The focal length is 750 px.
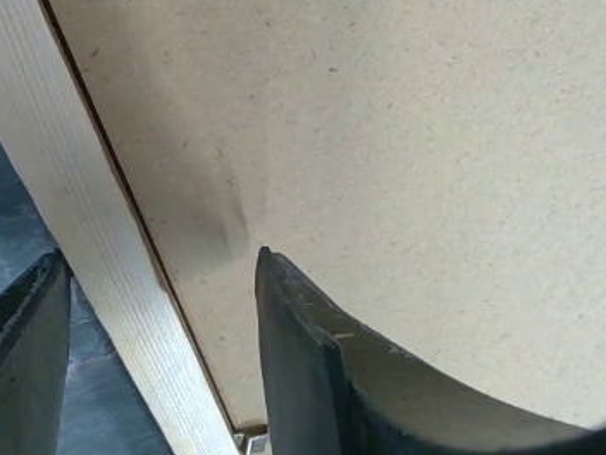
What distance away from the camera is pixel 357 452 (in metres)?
0.07

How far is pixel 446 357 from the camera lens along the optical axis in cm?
22.2

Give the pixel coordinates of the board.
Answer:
(465, 19)

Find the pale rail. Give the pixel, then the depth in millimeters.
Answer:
(0, 54), 117 millimeters

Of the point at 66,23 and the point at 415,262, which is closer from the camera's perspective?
the point at 66,23

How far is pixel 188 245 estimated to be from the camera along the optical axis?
16.5 cm

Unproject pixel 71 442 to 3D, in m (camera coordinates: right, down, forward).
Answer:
(-0.063, 0.059, 0.201)

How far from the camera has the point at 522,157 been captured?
0.18 m

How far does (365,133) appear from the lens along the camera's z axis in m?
0.16

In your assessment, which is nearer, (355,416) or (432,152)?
(355,416)

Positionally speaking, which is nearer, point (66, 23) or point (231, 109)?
point (66, 23)

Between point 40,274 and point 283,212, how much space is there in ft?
0.20

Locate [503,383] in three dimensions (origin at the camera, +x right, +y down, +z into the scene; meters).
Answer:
(0.059, 0.046, 0.240)

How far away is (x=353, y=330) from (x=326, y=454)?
0.073 ft

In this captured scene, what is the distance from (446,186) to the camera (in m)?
0.18

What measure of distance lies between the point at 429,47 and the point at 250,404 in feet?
0.36

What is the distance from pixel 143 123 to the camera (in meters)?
0.14

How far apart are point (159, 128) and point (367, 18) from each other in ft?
0.15

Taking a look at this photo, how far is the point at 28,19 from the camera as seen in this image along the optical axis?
11.5cm
